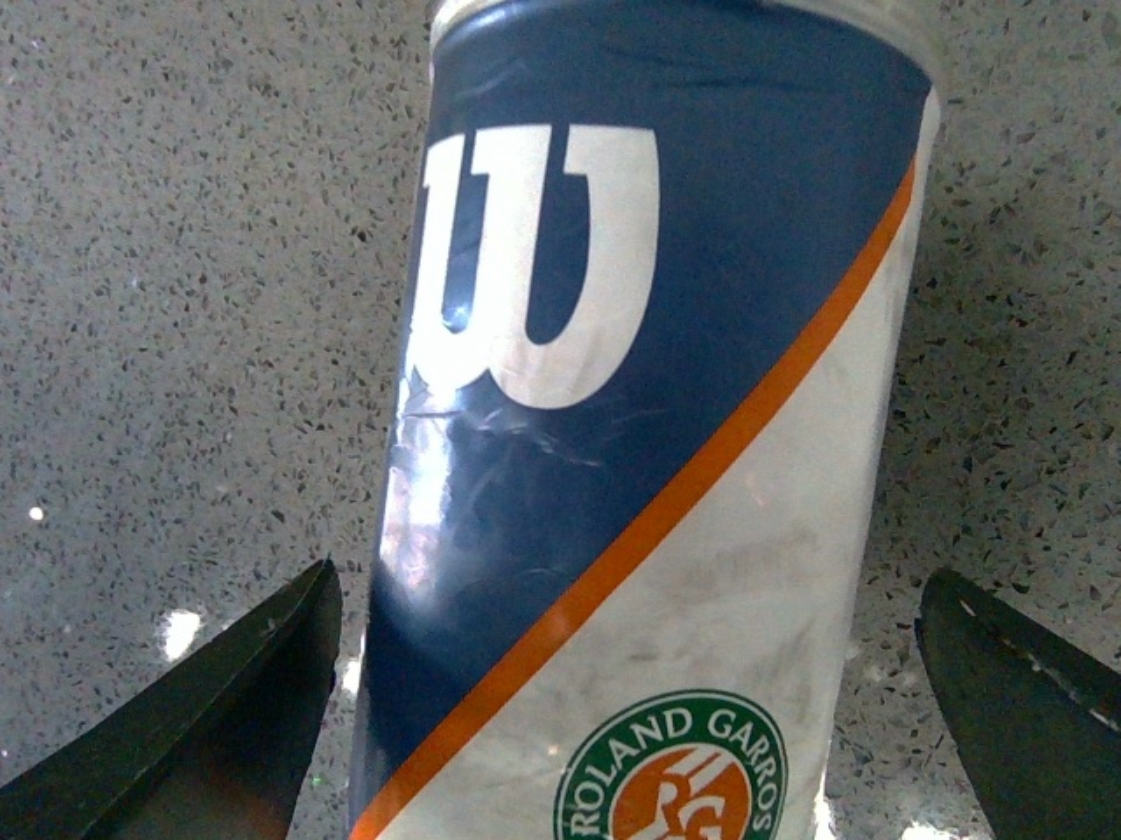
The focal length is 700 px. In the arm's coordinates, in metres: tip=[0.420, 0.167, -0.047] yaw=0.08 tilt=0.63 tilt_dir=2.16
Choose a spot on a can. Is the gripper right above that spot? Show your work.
Can: pixel (650, 422)
Spot straight below the gripper: (616, 585)
Error right in the picture ≈ 0.011 m
Error up in the picture ≈ 0.023 m
Picture right, in the arm's axes = (cos(yaw), sin(yaw)) = (cos(0.08), sin(0.08)) = (0.997, 0.080)
Picture up, in the arm's axes = (-sin(yaw), cos(yaw)) = (-0.080, 0.997)
Move = error right * picture right + error up * picture up = 0.011 * (0.997, 0.080) + 0.023 * (-0.080, 0.997) = (0.009, 0.024) m
New position = tip + move = (0.420, 0.167) + (0.009, 0.024) = (0.429, 0.191) m
Length of the move = sqrt(0.009^2 + 0.024^2) = 0.026 m
Lined up (within 0.02 m)? 0.026 >= 0.02, so no
